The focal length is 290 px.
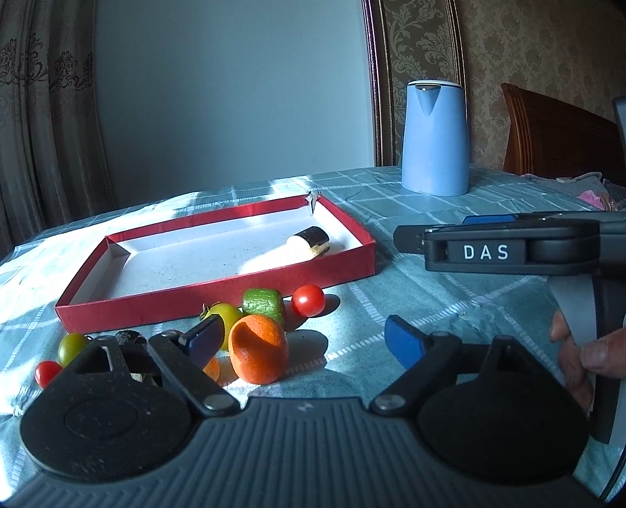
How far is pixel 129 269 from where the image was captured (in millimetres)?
321

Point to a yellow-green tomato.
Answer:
[226,313]

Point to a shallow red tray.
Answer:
[219, 292]

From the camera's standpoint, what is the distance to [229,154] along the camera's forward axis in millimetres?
1163

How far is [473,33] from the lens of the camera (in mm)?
854

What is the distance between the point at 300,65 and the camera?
1.015 m

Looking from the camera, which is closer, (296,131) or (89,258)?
(89,258)

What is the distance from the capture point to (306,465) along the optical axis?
42mm

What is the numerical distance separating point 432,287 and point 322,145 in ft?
3.357

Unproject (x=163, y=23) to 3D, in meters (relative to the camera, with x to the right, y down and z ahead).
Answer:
(-0.627, -0.996, 0.890)

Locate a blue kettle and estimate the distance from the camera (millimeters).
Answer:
[434,138], 492 millimeters

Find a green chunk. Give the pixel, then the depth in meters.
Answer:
(263,305), 0.209 meters

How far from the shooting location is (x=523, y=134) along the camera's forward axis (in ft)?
3.039

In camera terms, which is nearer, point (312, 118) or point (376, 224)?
point (376, 224)

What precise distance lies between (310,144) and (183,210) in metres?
0.771

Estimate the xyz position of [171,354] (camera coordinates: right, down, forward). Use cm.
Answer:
(-4.3, 3.4, 8.2)

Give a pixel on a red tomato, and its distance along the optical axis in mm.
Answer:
[307, 300], 226 mm

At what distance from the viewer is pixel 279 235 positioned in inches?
15.16

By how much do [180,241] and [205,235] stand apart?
36mm

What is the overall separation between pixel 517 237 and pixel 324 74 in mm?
1162

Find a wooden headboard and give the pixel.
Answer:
(555, 132)

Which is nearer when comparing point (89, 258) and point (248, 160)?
point (89, 258)

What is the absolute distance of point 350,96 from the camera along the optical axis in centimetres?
106.5
